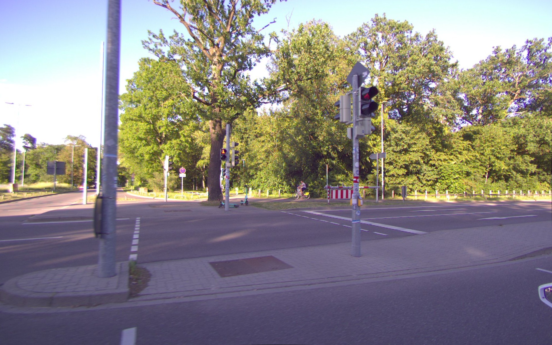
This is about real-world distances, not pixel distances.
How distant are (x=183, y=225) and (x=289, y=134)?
19284 millimetres

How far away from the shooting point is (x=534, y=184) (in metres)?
43.1

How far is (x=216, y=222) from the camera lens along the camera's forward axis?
9693 millimetres

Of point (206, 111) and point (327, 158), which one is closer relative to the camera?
point (206, 111)

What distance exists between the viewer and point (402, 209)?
15.0m

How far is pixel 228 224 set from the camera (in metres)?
9.14

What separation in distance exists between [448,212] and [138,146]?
134 ft

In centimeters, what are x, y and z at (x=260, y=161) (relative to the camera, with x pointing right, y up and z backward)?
(-253, 182, -4048)

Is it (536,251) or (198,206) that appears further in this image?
(198,206)

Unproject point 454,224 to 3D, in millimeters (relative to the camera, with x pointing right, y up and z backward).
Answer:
(6276, -1706, -10039)

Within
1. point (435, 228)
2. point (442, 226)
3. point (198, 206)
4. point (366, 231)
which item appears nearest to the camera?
point (366, 231)

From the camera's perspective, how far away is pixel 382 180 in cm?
3424

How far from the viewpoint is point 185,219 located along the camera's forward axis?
1024cm

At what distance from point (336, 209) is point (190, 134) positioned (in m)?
34.8

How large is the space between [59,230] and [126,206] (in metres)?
6.93

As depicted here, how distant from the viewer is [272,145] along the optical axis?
129ft

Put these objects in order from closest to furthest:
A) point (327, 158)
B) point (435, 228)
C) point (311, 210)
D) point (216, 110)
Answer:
point (435, 228) < point (311, 210) < point (216, 110) < point (327, 158)

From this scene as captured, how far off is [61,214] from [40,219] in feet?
1.94

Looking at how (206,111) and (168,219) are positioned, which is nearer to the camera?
(168,219)

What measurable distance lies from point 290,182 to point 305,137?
6.35m

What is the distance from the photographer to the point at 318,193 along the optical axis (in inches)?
1185

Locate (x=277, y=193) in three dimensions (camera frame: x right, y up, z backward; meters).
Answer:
(-0.02, -1.98, -31.09)

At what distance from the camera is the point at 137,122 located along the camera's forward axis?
134 feet
